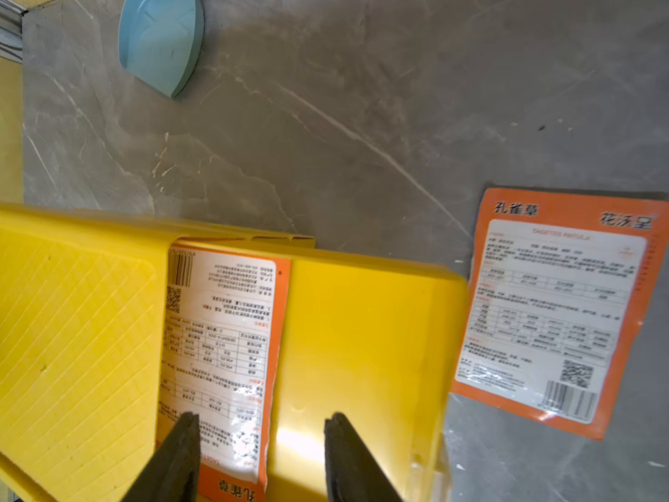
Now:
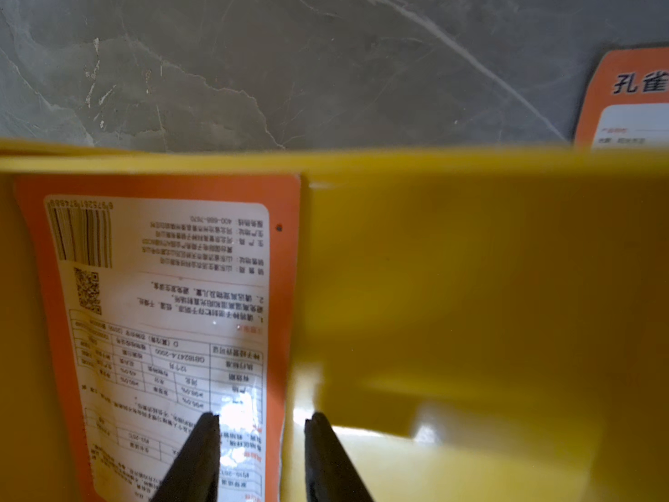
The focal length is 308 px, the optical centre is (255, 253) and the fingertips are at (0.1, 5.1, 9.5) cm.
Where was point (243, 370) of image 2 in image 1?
[256, 347]
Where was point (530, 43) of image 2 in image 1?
[446, 176]
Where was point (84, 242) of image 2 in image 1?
[175, 272]
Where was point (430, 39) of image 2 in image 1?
[388, 165]
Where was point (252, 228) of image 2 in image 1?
[267, 272]
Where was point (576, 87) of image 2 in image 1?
[473, 205]
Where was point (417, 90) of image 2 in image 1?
[380, 195]
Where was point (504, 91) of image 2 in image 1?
[433, 203]
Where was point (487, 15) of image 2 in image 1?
[422, 156]
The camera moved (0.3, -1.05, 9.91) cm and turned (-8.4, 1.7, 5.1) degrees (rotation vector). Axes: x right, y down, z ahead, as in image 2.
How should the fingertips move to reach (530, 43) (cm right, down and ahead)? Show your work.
In image 1: (446, 176)
Lens distortion: small
Without the rotation = (446, 176) rotated by (8.4, -1.7, -5.1) degrees = (433, 110)
Disparity in x = 433 - 530 = -97 px
Pixels from centre = 433 - 255 = 178 px
Depth = (focal length * move right - pixels from centre * move ahead) / disparity = (308 * 0.3 - 178 * 9.91) / (-97) = (92.4 - 1763.98) / (-97) = -1671.58 / (-97) = 17.2 cm
Right of the camera ~ 15.4 cm
Down from the camera ~ -11.0 cm
Offset = (right, down, depth) - fingertips = (15.4, -11.0, 17.2) - (0.1, 5.1, 9.5) = (15.3, -16.1, 7.7) cm
Is that point where the fingertips would close? no
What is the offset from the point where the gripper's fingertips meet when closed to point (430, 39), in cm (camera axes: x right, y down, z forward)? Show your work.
In image 1: (388, 165)
Lens distortion: small
Without the rotation = (388, 165) rotated by (8.4, -1.7, -5.1) degrees = (374, 103)
Disparity in y = 103 - 39 = 64 px
Pixels from centre = 103 - 253 = -150 px
Depth = (focal length * move down - pixels from centre * move ahead) / disparity = (308 * (-1.05) - (-150) * 9.91) / 64 = (-323.4 - (-1486.5)) / 64 = 1163.1 / 64 = 18.2 cm
Right of the camera ~ 10.3 cm
Down from the camera ~ -11.8 cm
Offset = (right, down, depth) - fingertips = (10.3, -11.8, 18.2) - (0.1, 5.1, 9.5) = (10.2, -16.9, 8.7) cm
Is that point where the fingertips would close? no
